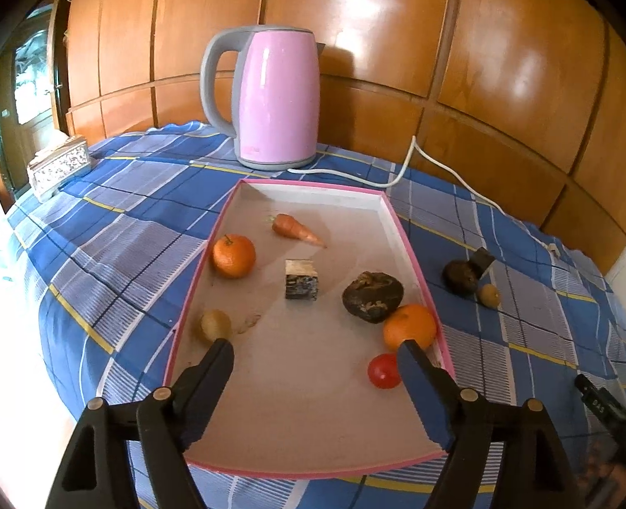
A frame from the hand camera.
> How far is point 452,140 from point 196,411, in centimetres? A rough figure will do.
56 centimetres
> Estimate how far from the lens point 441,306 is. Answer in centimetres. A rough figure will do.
23 centimetres
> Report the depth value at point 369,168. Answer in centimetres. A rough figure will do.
44 centimetres
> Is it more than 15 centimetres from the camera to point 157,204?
Yes
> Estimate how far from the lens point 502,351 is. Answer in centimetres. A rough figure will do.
19 centimetres
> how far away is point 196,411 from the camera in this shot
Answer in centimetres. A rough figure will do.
6 centimetres
